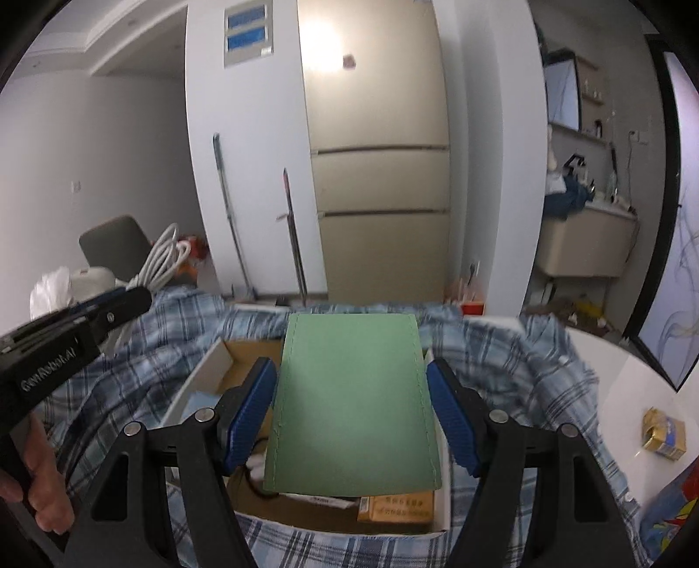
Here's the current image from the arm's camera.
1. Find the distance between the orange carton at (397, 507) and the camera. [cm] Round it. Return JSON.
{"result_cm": 13}
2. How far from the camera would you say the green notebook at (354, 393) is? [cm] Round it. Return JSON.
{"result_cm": 11}
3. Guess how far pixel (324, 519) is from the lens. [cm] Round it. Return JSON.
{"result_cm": 15}
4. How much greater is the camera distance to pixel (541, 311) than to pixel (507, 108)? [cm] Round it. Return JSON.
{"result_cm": 74}
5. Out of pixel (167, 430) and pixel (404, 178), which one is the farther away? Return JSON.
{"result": "pixel (404, 178)"}
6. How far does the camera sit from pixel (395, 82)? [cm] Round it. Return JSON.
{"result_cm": 73}
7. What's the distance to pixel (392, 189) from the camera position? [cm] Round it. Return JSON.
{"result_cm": 94}
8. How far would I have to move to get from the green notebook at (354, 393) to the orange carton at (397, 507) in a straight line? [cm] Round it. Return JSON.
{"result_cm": 10}
